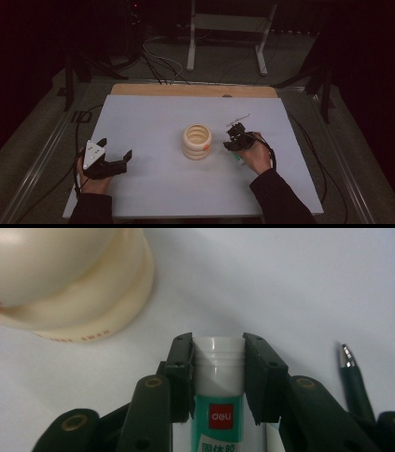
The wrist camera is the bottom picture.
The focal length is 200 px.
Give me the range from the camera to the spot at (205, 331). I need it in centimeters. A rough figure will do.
About 15 cm from the camera.
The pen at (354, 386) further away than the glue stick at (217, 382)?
Yes
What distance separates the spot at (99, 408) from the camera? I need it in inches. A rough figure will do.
About 5 in from the camera.
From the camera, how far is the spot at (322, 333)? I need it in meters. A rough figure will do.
The depth is 0.15 m.
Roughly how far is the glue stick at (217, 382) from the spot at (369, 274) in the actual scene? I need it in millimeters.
It's about 166 mm.
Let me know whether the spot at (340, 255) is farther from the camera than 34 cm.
No
